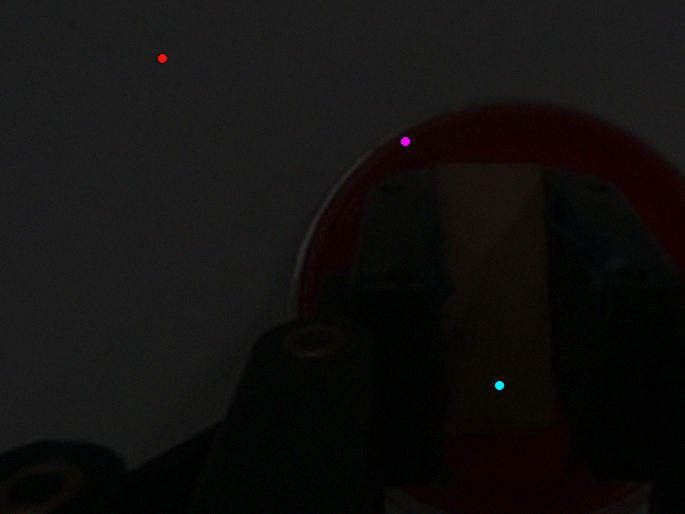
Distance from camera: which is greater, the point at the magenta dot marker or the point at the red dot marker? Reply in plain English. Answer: The point at the red dot marker, by depth.
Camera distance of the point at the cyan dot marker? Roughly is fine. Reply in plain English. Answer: That's 100 mm.
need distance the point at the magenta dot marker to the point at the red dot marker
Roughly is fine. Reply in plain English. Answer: The distance is about 65 mm.
